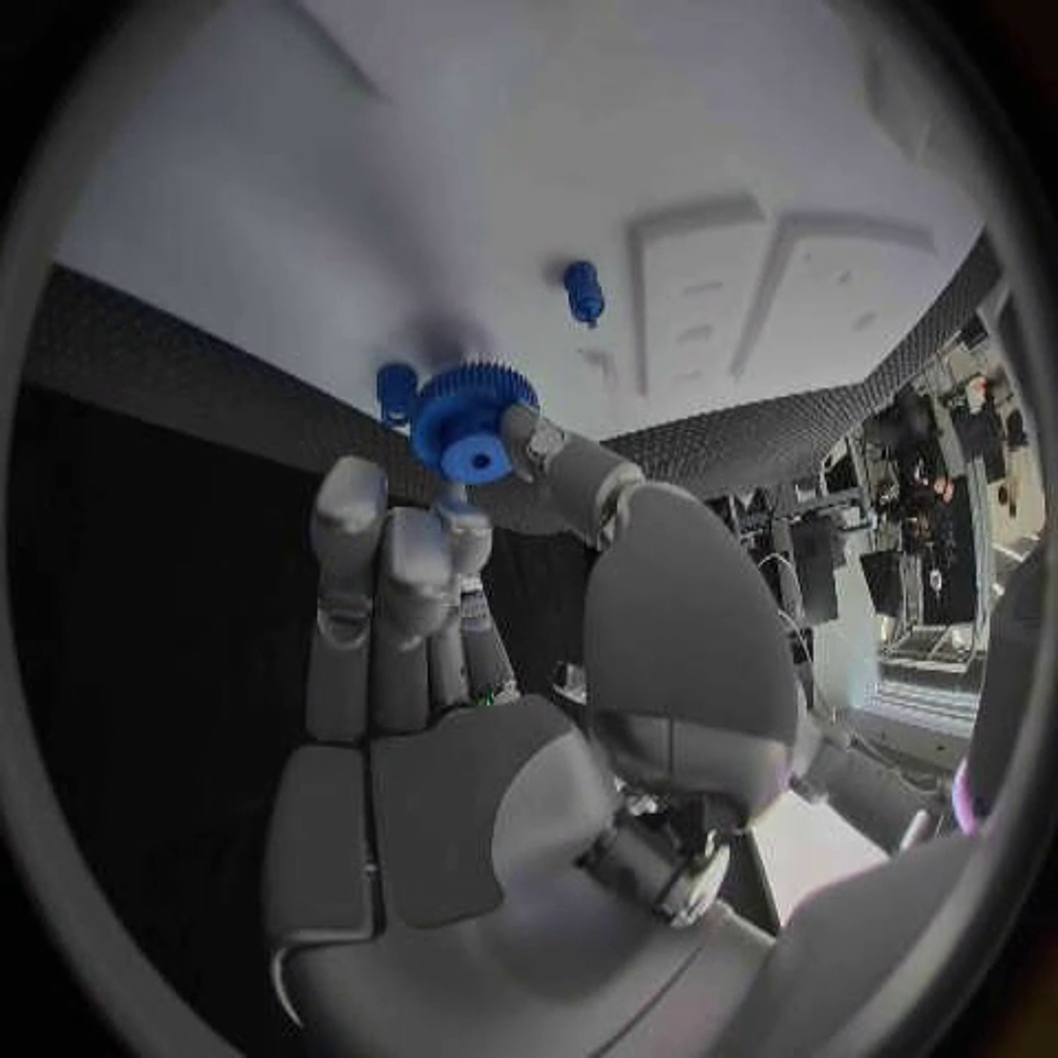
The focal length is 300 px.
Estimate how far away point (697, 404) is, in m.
0.20
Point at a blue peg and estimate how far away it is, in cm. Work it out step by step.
Location: (583, 289)
Edge pixels: (575, 260), (592, 327)
Apparent size = √((592 − 575)² + (327 − 260)²) = 69 px
True size ≈ 2.3 cm
Distance from the camera = focal length × true size ÷ apparent size = 300 × 2.3 ÷ 69 = 10.0 cm
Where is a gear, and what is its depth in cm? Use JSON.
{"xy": [474, 422], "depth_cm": 11.9}
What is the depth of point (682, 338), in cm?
12.6
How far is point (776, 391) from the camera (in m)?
0.18
